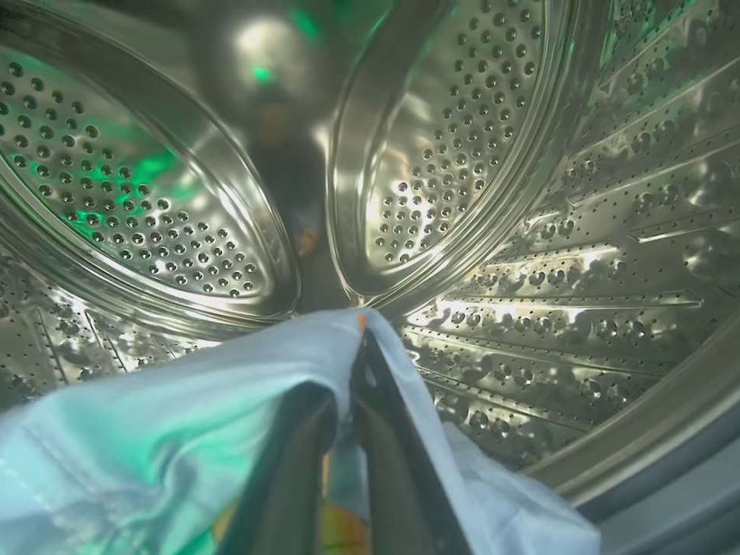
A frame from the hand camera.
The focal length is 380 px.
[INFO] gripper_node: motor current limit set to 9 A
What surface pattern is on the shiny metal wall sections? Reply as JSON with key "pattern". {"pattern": "rows of small holes and round dimples"}
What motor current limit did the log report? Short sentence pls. The motor current limit was set to 9 A.
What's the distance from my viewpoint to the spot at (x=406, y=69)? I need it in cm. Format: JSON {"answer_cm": 31.4}
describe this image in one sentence A dark two-fingered gripper is at a piece of light blue fabric inside a shiny metal drum with dimpled, perforated walls.
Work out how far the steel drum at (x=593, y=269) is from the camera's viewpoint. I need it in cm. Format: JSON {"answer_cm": 28.2}
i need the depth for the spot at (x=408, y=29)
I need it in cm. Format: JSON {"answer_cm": 29.6}
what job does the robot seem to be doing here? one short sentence It seems to be loading or unloading laundry from a washer or dryer.
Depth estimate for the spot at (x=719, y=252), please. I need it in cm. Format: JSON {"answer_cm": 20.9}
